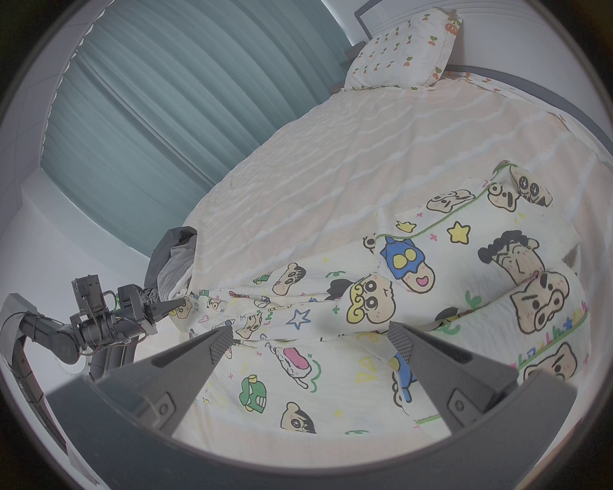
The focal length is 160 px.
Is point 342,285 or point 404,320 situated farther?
point 342,285

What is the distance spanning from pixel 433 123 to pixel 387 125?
106 millimetres

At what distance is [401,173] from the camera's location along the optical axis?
8.17 inches

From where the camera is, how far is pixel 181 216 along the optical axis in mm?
1539

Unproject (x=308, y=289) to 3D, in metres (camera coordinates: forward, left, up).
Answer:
(0.173, -0.002, -0.046)

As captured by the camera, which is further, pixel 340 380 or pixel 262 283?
pixel 262 283

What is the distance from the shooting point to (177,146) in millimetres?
1074

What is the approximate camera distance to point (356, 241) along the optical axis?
189 mm

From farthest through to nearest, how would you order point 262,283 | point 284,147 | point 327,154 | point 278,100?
point 278,100 → point 284,147 → point 327,154 → point 262,283

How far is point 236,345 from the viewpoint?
19.1 cm

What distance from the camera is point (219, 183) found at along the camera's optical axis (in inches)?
44.20

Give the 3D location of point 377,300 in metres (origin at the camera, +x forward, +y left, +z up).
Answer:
(0.120, -0.056, -0.043)

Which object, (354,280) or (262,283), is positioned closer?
(354,280)

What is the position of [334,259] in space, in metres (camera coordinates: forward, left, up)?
(0.190, -0.033, -0.016)

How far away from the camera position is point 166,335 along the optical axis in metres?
0.386

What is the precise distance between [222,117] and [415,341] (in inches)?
63.64

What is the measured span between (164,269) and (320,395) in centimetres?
57.2

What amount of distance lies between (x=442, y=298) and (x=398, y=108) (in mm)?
468

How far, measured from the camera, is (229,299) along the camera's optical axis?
236 millimetres

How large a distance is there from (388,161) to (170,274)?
2.056ft

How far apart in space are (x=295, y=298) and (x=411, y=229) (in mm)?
143

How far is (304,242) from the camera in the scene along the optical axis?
24.9cm

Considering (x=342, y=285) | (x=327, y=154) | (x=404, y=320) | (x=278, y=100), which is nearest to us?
(x=404, y=320)
